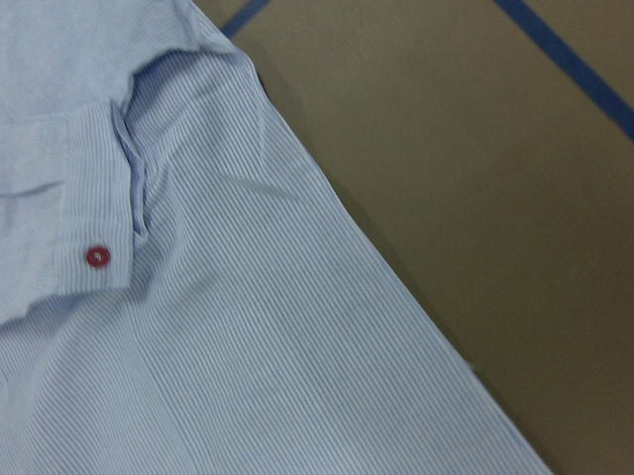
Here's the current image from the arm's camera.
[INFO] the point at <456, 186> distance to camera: 22.5 centimetres.
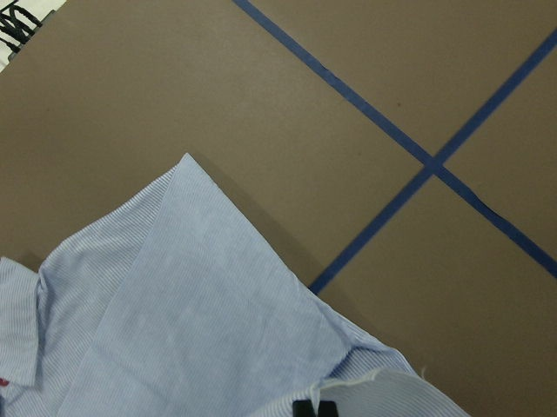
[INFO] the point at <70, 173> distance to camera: 40.0 centimetres.
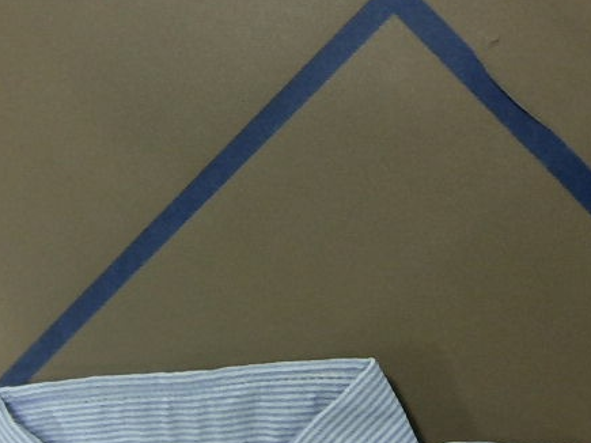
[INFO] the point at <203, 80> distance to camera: 24.6 centimetres.
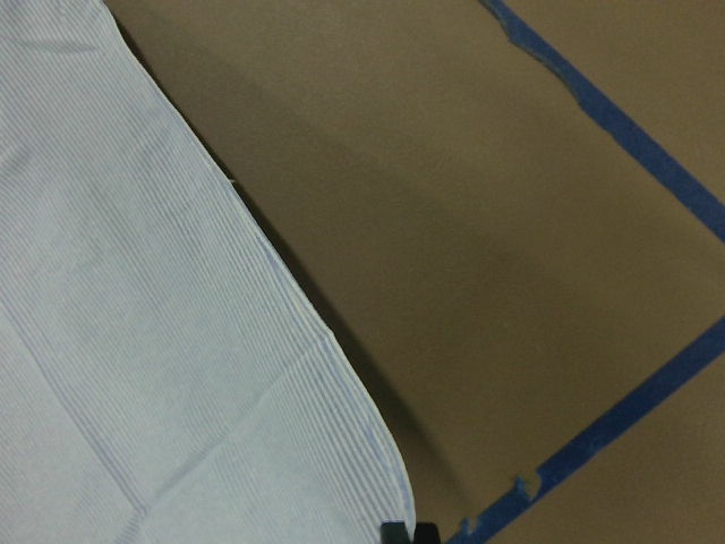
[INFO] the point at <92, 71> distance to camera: 26.5 centimetres.
